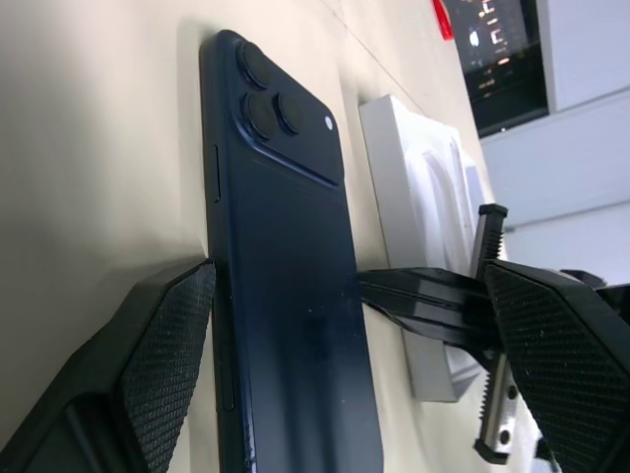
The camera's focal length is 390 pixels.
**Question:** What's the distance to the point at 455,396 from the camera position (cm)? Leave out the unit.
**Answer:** 19.2

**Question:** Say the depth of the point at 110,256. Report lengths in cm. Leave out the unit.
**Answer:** 8.4

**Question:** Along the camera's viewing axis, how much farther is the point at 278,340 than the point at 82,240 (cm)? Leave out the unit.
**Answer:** 2.7

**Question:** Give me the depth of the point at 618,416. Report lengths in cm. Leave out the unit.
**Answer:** 6.0

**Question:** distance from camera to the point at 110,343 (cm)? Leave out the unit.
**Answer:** 6.1

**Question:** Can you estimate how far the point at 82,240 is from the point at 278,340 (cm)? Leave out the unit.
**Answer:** 5.4

